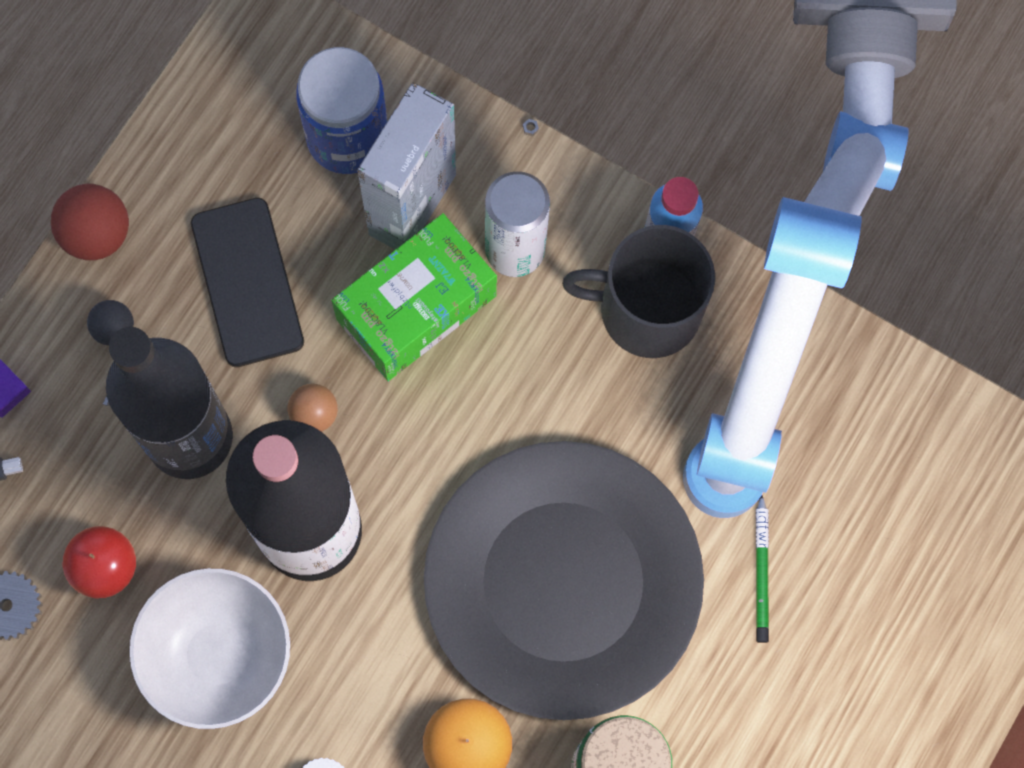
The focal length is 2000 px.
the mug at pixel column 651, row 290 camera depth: 1.76 meters
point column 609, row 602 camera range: 1.69 meters
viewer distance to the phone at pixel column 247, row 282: 1.75 meters
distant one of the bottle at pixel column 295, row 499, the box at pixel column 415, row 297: The box
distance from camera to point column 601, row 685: 1.67 meters
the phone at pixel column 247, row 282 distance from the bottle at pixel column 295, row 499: 0.36 meters
